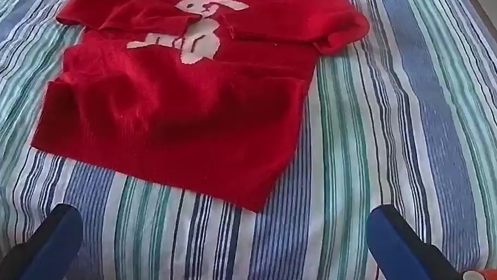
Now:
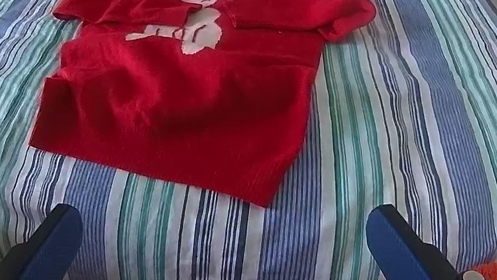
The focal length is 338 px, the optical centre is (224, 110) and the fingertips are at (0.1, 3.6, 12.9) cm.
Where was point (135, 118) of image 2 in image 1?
[135, 124]
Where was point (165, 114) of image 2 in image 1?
[163, 120]
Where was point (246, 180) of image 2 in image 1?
[239, 186]
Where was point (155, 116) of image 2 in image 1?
[153, 123]
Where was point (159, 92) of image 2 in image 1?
[157, 99]
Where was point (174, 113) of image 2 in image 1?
[172, 120]
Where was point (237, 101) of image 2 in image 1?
[232, 110]
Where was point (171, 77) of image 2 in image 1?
[169, 85]
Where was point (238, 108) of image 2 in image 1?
[234, 117]
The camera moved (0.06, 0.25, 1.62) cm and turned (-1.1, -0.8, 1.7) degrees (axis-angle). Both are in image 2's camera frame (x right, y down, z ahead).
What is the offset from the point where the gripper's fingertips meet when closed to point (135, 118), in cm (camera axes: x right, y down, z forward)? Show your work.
In image 1: (135, 124)
Lens distortion: small
Corrected for the turn = (135, 124) rotated by (1.1, 0.8, -1.7) degrees = (140, 120)
Parallax in x = 140 − 135 = 5 px, too small to triangulate
Depth ≈ 35.0 cm
Right of the camera ≈ -9.4 cm
Down from the camera ≈ 0.9 cm
From the fingertips = (right, down, depth) − fingertips = (-9.4, 0.9, 35.0) − (0.1, 3.6, 12.9) = (-9.5, -2.7, 22.1) cm
Between the fingers? no
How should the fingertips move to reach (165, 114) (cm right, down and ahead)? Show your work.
In image 1: (163, 120)
Lens distortion: small
Corrected for the turn = (163, 120) rotated by (1.1, 0.8, -1.7) degrees = (168, 115)
Parallax in x = 168 − 165 = 3 px, too small to triangulate
Depth ≈ 34.8 cm
Right of the camera = (x − centre x) × depth / focal length = (165 − 224) × 34.8 / 338 = -6.1 cm
Down from the camera = (y − centre y) × depth / focal length = (114 − 110) × 34.8 / 338 = 0.4 cm
From the fingertips = (right, down, depth) − fingertips = (-6.1, 0.4, 34.8) − (0.1, 3.6, 12.9) = (-6.2, -3.2, 21.9) cm
Between the fingers? no
